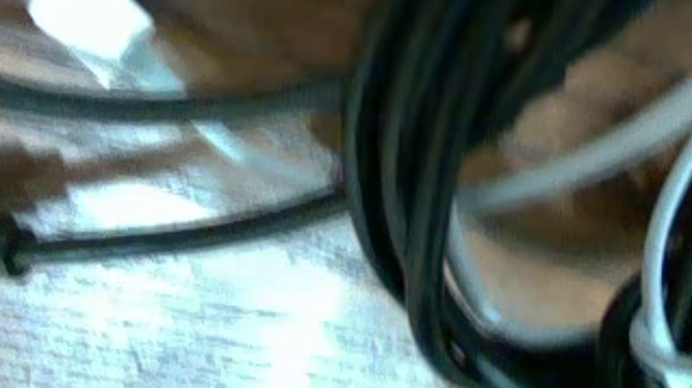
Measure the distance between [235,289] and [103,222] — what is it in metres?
0.025

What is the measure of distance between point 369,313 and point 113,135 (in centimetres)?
5.4

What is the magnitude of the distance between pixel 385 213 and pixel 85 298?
0.186 ft

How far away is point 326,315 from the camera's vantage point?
131mm

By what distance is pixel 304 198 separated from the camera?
12.1 cm

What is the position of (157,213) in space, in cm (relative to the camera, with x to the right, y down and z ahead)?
(-3.1, 0.3, 12.1)

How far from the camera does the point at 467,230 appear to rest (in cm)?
12.5

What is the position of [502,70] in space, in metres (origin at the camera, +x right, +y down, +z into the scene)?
(0.022, -0.017, 0.096)

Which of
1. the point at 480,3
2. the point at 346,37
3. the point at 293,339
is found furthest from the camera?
the point at 293,339

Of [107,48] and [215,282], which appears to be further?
[215,282]

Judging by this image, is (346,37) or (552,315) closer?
(346,37)

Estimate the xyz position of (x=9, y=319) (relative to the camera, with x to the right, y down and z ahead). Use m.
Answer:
(-0.058, 0.022, 0.128)

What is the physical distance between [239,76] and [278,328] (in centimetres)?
4.7

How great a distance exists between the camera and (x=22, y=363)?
0.429ft

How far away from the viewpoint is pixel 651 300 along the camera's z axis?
0.114 metres

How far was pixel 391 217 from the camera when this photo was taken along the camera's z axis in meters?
0.105

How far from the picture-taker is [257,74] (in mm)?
113

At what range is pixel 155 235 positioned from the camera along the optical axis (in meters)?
0.120

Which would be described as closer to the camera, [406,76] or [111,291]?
[406,76]

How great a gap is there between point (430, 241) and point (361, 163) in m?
0.015

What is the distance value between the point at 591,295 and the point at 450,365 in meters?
0.035

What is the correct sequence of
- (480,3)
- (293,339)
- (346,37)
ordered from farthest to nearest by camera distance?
(293,339)
(346,37)
(480,3)

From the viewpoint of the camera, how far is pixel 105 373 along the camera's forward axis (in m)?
0.133
